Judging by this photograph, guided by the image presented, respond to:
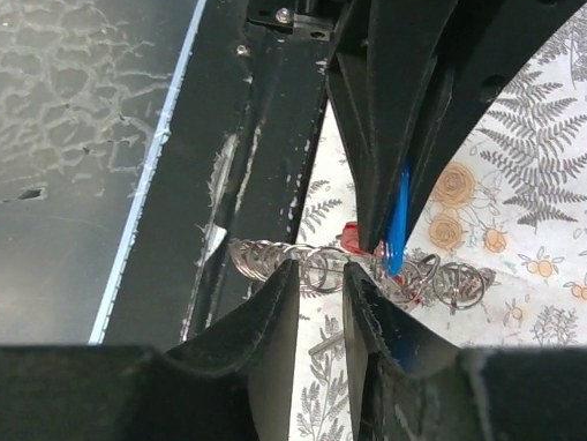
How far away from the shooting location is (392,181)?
0.156m

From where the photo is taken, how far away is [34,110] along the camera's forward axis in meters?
0.395

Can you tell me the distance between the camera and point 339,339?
13.31 inches

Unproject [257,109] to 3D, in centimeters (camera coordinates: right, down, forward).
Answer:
(-3.0, -9.5, 38.6)

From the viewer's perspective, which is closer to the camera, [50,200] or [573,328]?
[573,328]

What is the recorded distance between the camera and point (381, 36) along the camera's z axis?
0.118m

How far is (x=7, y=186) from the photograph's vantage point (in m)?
0.380

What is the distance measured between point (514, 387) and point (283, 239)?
1.077 feet

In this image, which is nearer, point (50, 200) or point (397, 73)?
point (397, 73)

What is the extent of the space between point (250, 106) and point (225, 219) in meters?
0.100

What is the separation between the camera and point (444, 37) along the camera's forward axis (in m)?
0.135

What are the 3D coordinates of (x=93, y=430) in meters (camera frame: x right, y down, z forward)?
(-0.014, 0.014, 0.032)

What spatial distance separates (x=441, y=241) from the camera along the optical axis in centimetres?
35.2

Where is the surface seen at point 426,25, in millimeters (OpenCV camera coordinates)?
(34, -50, 114)

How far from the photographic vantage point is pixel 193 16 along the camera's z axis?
41.0 cm

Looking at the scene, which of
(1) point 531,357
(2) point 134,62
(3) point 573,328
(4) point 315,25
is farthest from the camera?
(2) point 134,62

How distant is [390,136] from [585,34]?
0.367 m

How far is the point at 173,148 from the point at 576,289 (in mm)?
341

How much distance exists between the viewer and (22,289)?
359 millimetres

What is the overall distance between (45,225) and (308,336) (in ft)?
0.743

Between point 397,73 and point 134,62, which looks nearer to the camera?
point 397,73

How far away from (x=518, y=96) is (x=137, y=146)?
1.074 ft

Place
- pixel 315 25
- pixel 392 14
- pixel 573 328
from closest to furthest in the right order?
pixel 392 14
pixel 315 25
pixel 573 328
